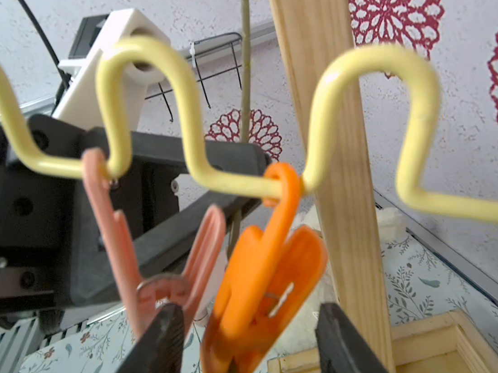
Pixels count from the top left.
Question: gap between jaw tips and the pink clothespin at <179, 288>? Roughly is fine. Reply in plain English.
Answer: The pink clothespin at <179, 288> lies roughly 26mm from the fingertips.

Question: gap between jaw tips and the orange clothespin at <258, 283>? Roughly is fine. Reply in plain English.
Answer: The orange clothespin at <258, 283> lies roughly 22mm from the fingertips.

